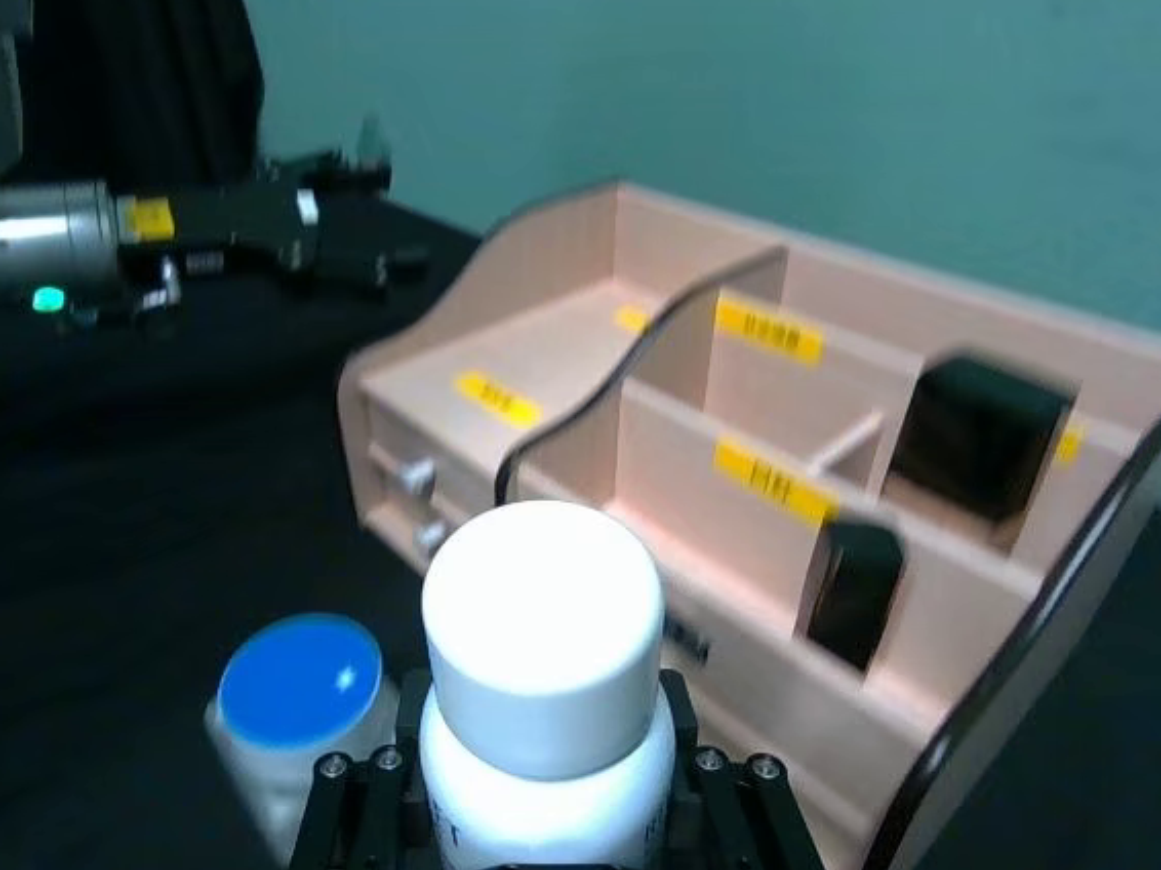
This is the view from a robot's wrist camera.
How wide is the white cap at [589, 635], for grasping purposes in centimetres? No need to be exact.
Answer: 3
What's the blue lid at [302, 680]'s width in centimetres? No need to be exact.
Answer: 5
Which is nearest the camera out of the white cap at [589, 635] and the blue lid at [302, 680]?
Answer: white cap
What's the as-the-crow-flies distance from the blue lid at [302, 680] to the white cap at [589, 635] in centimetres? No need to be exact.
Answer: 18
